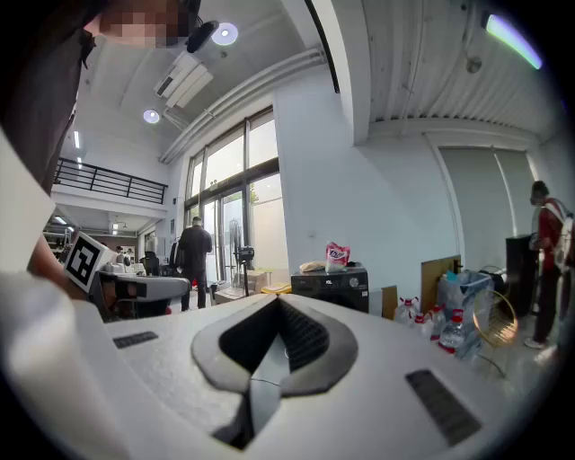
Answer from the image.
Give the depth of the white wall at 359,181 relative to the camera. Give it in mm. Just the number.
1635
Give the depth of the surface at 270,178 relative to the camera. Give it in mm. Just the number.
2608
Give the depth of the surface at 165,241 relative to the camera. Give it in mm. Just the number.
3590
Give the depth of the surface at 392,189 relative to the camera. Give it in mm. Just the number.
1462
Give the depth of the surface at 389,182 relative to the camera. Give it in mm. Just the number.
1479
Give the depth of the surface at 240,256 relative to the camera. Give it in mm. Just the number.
1450
